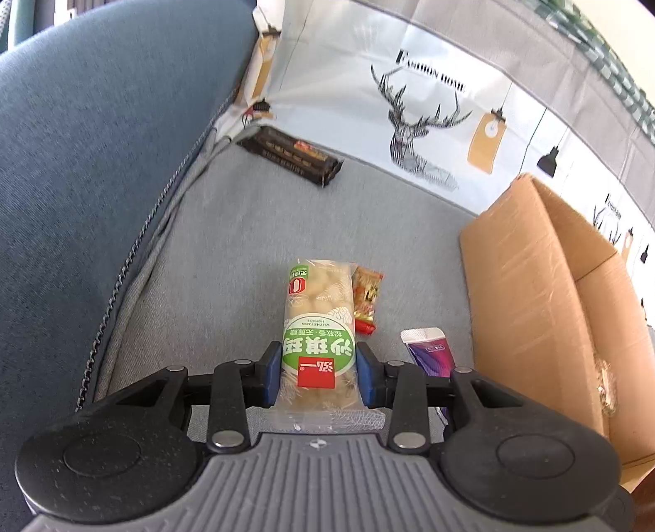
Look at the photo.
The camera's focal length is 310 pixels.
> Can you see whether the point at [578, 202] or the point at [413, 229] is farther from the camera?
the point at [578, 202]
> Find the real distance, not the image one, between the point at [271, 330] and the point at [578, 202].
72.3cm
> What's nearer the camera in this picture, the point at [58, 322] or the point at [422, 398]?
the point at [422, 398]
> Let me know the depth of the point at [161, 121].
16.7cm
